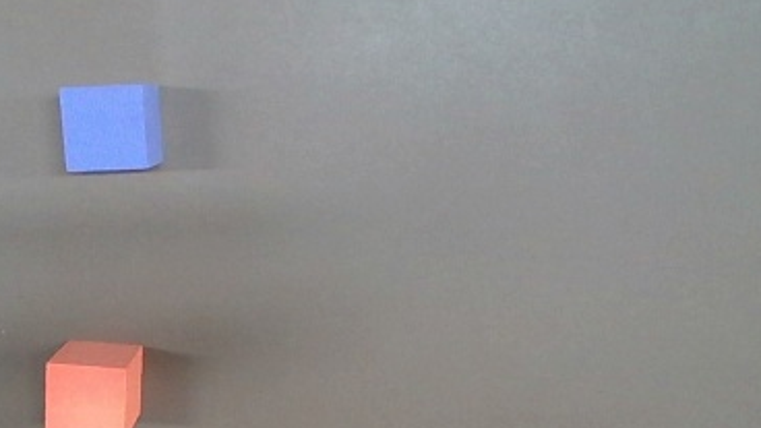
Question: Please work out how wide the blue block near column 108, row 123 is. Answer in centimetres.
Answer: About 6.9 centimetres.

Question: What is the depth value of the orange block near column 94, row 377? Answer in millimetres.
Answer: It's 604 millimetres away.

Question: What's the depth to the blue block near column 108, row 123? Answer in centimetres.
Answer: About 56.6 centimetres from the camera.

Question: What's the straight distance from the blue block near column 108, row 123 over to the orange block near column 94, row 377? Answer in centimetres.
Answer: Roughly 19.1 centimetres in a straight line.

